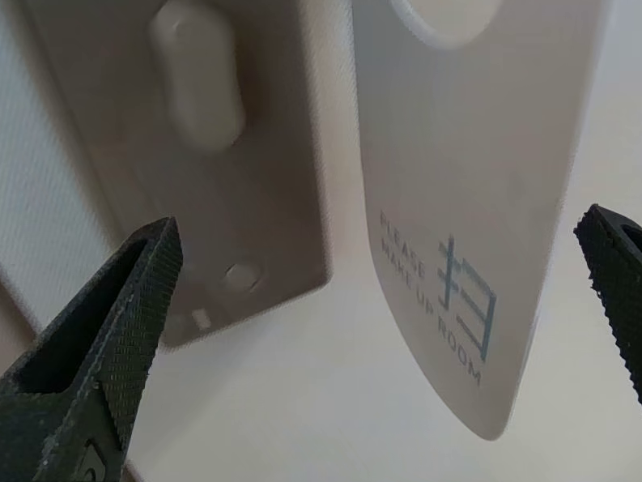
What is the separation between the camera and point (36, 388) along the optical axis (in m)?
0.080

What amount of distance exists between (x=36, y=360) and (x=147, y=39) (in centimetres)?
8.7

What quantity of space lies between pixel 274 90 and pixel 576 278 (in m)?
0.267

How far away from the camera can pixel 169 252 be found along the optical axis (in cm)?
12.2

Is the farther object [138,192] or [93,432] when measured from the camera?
[138,192]

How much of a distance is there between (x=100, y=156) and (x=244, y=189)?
4.5 centimetres

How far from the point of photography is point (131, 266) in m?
0.107

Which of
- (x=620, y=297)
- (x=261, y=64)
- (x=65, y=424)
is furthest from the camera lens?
(x=261, y=64)

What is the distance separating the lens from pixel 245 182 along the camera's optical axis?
17.2 centimetres

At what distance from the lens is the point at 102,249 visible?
0.588 ft

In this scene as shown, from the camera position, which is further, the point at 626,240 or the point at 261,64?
the point at 261,64

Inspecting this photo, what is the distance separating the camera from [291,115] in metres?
0.166

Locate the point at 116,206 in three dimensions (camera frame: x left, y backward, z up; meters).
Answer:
(0.061, -0.158, 0.010)

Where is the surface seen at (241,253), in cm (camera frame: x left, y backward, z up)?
(2.8, -18.8, -0.5)

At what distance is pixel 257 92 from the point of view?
0.156 meters

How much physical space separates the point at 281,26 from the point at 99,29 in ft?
0.156

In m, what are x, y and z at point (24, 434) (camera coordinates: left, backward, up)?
(0.039, -0.069, -0.025)

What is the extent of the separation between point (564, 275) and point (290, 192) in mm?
226

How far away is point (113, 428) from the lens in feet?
0.281

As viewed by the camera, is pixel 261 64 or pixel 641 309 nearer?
pixel 641 309

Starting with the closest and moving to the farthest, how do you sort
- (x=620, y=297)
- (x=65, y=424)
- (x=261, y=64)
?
(x=65, y=424) < (x=620, y=297) < (x=261, y=64)

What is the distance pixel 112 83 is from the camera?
5.41 inches

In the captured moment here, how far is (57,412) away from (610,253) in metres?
0.104
